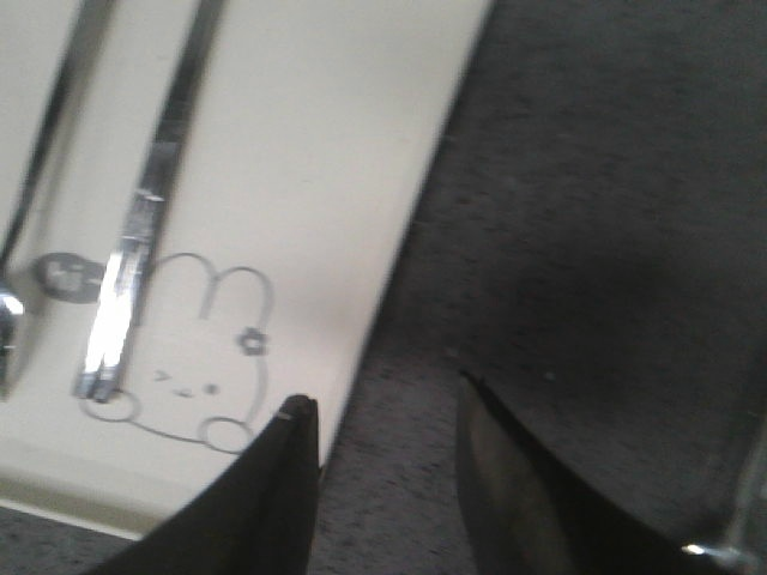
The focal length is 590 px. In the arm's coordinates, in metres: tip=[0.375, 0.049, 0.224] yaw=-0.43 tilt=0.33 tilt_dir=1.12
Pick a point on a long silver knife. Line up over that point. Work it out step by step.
Long silver knife: pixel (124, 282)
Where the gripper would land: (390, 349)
Offset right in the image ≈ -0.100 m
Offset up in the image ≈ 0.028 m
Image right, in the arm's axes = (cos(yaw), sin(yaw)) = (cos(-0.43), sin(-0.43)) = (0.909, -0.417)
Image up, in the arm's axes = (-sin(yaw), cos(yaw)) = (0.417, 0.909)
Move = offset right · image right + offset up · image up = -0.100 · (0.909, -0.417) + 0.028 · (0.417, 0.909) = (-0.079, 0.067) m
New position = tip + move = (0.375, 0.049) + (-0.079, 0.067) = (0.296, 0.116) m
Distance to move = √((-0.079)² + 0.067²) = 0.104 m
Lined up to begin with (within 0.02 m)? 0.104 ≥ 0.02, so no
